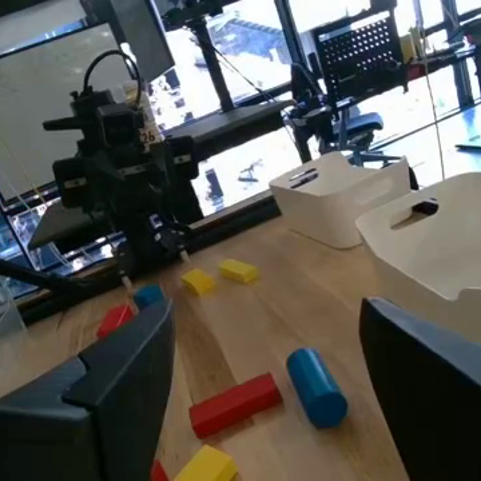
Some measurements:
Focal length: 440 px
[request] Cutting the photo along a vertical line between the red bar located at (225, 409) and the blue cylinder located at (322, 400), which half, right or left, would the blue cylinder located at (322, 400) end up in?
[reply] right
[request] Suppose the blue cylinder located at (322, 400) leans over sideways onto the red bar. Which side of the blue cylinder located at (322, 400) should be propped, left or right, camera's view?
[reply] left
